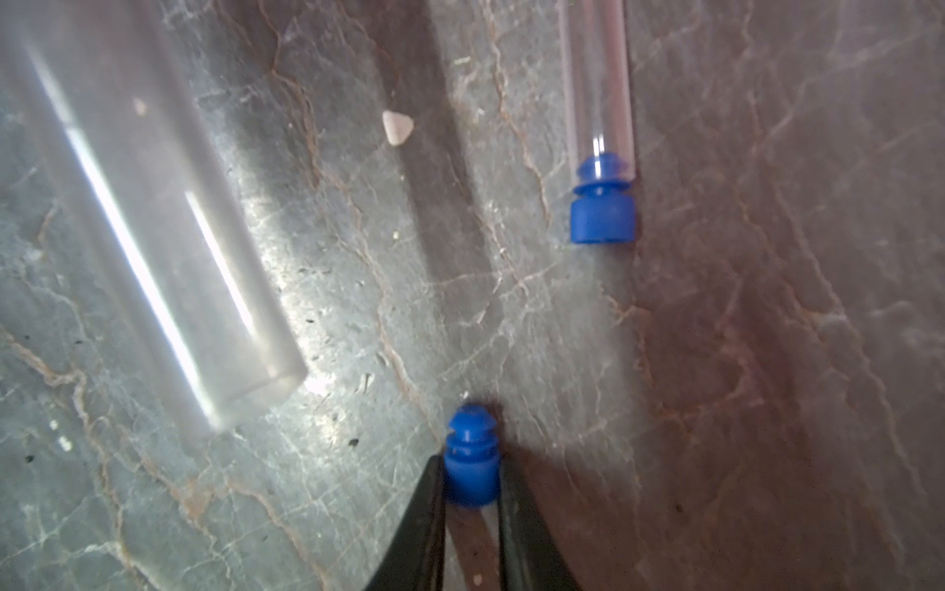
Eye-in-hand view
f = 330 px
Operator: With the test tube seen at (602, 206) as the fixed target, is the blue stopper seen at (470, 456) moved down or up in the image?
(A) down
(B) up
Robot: (B)
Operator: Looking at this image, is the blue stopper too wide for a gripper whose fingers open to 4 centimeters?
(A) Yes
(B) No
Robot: (B)
